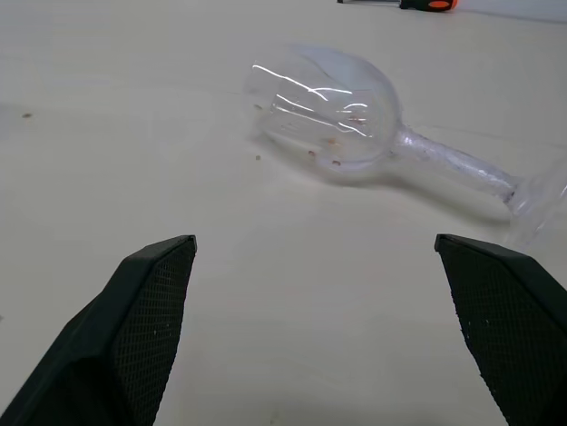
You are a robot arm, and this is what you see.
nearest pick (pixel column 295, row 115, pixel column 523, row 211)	Pixel column 523, row 211.
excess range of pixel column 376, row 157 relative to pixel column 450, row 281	13.2 cm.
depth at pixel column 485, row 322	7.9 cm.
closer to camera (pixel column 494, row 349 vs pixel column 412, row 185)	Pixel column 494, row 349.
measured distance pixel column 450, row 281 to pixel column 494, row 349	2.4 cm.
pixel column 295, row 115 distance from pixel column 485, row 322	19.2 cm.
